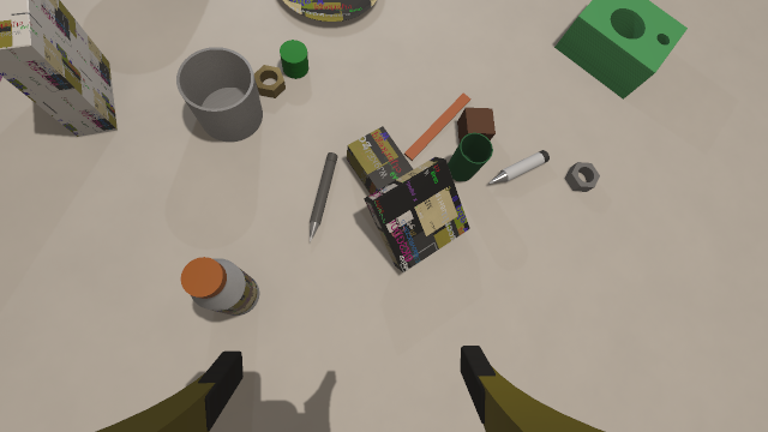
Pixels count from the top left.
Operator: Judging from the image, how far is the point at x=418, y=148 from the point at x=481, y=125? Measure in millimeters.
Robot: approximately 79 mm
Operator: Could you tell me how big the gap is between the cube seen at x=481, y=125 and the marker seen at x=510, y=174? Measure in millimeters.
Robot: approximately 38 mm
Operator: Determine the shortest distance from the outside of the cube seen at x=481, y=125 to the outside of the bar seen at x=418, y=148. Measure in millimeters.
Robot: approximately 7 mm
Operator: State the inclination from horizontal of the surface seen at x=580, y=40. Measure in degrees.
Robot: approximately 90 deg
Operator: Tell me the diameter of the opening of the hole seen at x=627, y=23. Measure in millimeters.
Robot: approximately 48 mm
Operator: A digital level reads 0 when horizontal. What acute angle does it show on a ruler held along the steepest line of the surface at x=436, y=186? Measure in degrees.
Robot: approximately 36 deg
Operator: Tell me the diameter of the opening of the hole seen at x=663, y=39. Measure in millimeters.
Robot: approximately 18 mm
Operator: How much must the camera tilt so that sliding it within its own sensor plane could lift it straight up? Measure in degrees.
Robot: approximately 72 deg
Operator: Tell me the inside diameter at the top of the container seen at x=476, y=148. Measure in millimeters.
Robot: approximately 34 mm
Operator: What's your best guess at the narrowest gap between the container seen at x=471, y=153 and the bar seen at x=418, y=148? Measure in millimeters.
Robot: approximately 33 mm
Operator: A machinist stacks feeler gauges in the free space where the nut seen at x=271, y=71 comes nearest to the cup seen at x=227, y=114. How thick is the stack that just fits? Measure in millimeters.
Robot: approximately 5 mm
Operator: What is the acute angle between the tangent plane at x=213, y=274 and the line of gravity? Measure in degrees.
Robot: approximately 90 deg
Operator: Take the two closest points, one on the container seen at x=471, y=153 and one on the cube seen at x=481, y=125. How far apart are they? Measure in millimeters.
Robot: approximately 13 mm
